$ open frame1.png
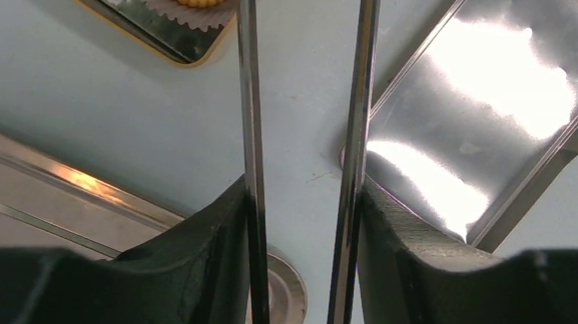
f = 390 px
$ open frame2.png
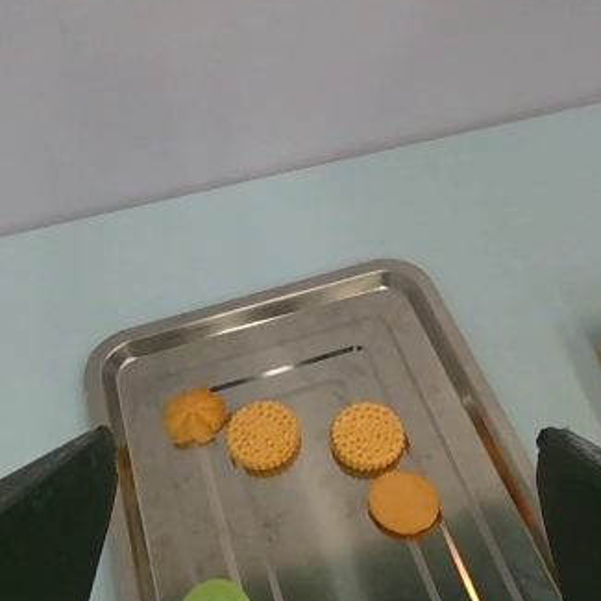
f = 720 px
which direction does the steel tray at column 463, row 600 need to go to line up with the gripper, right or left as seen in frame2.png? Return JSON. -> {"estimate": "left"}
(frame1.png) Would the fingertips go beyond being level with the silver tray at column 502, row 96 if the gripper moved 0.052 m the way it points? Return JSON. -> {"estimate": false}
